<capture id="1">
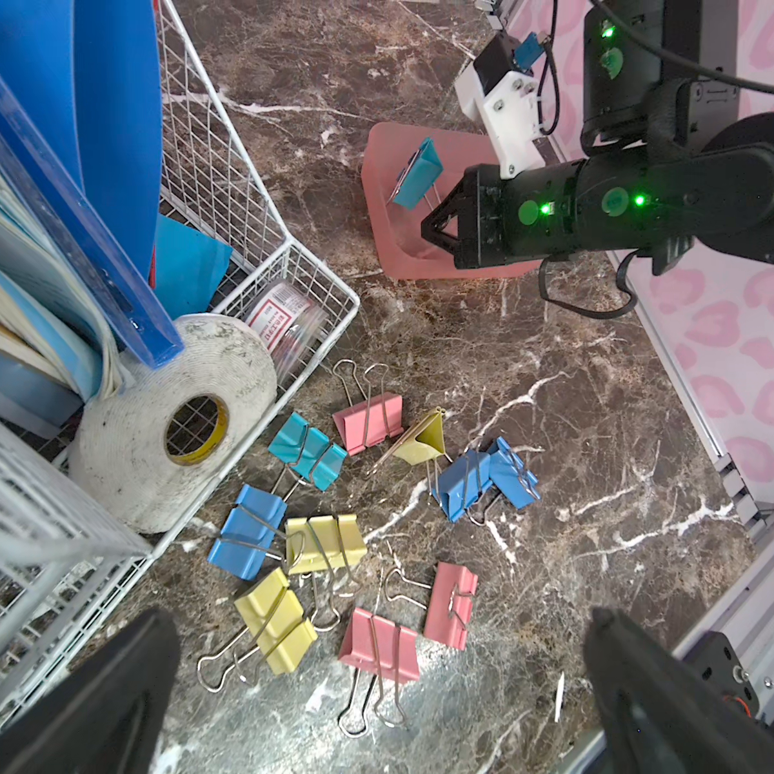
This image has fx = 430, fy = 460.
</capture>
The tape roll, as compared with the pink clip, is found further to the left in the image.
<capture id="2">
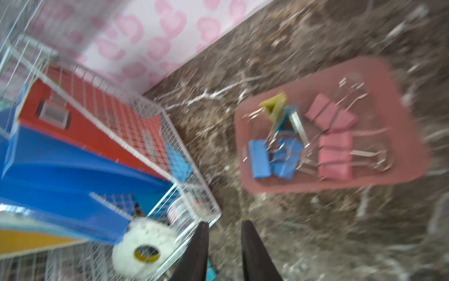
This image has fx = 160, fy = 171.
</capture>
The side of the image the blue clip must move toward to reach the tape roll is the left.
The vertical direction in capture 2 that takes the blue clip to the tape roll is down.
